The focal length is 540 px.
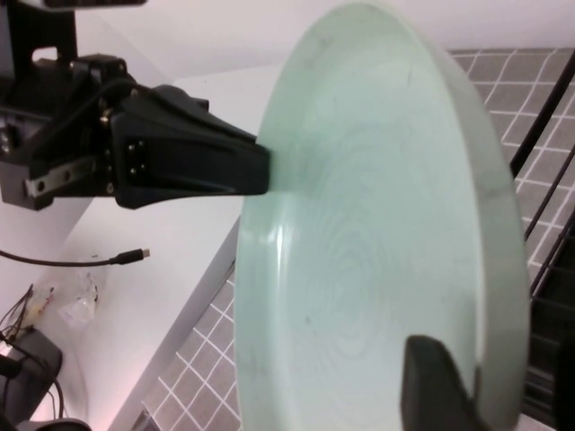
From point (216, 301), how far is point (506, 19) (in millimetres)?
465

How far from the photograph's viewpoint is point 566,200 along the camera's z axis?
45.7cm

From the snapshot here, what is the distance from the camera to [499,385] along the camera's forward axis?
0.100m

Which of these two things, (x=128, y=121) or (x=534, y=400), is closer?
(x=128, y=121)

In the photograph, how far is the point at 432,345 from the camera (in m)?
0.108

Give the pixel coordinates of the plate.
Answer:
(377, 242)

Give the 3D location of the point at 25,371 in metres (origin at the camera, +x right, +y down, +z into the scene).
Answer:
(-0.425, 0.236, 0.899)

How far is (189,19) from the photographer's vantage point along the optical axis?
3.005ft

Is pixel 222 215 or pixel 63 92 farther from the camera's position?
pixel 222 215

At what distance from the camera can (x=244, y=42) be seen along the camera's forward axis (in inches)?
35.23

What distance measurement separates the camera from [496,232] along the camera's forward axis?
103 mm

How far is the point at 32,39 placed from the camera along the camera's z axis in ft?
0.845

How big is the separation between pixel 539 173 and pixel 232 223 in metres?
0.401

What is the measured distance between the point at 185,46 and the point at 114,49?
208 millimetres

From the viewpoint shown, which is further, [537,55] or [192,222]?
[192,222]

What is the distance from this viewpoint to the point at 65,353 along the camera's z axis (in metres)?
0.884

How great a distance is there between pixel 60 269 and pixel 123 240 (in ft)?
0.645

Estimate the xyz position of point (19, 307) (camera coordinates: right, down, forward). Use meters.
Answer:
(-0.530, 0.160, 1.093)
